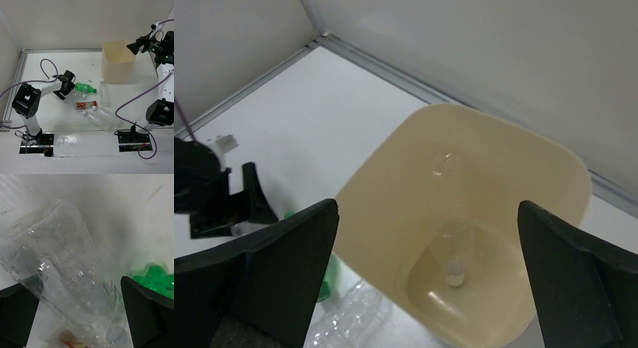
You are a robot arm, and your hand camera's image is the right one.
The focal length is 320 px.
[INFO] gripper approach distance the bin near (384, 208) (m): 0.114
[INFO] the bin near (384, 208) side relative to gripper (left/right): left
